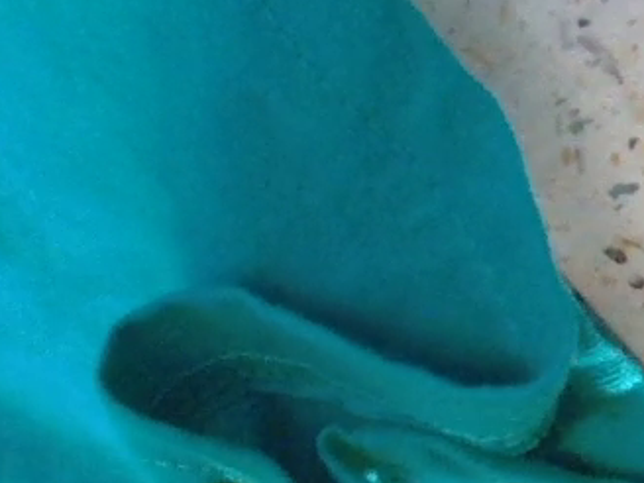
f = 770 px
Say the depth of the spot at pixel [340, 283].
~3.3 inches

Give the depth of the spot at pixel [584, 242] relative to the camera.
~2.9 inches

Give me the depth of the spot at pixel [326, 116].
~3.1 inches

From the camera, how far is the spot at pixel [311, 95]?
~3.1 inches

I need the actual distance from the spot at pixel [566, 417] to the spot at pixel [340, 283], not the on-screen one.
~1.1 inches

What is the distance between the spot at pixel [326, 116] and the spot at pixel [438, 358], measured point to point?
~1.1 inches

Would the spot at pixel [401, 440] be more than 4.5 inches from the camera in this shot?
no

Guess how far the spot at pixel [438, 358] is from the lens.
~3.2 inches

